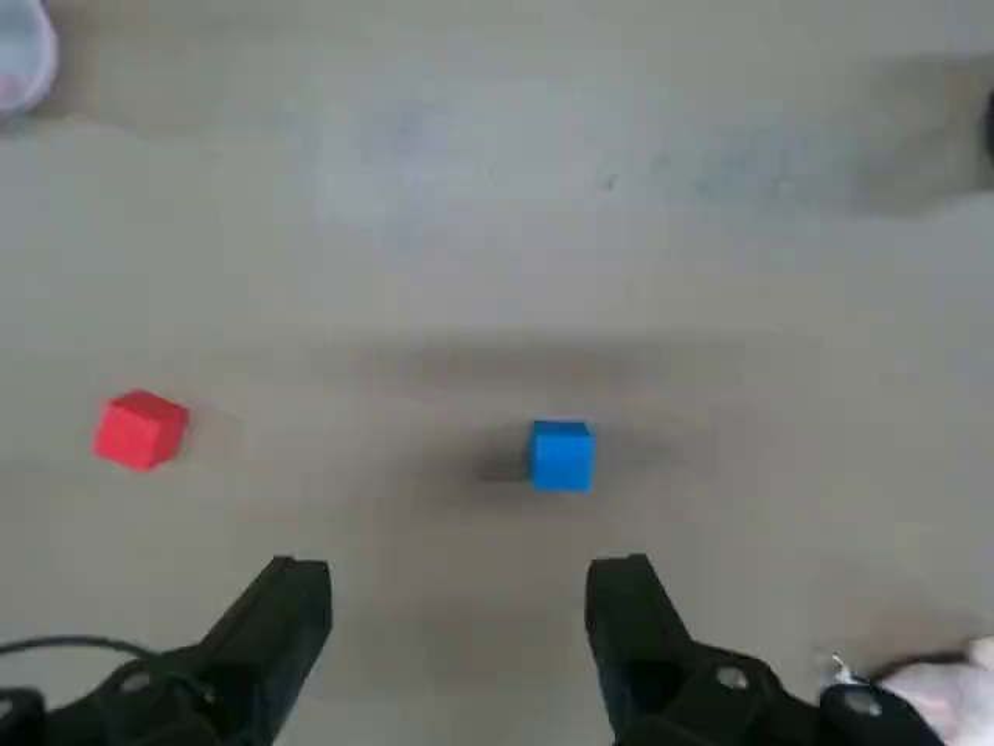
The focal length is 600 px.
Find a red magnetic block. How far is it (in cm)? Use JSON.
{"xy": [139, 431], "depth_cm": 36.0}
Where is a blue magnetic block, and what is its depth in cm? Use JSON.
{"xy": [563, 456], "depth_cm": 37.0}
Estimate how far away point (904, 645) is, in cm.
43.5
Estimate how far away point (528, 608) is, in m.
0.429
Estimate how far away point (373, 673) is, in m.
0.437
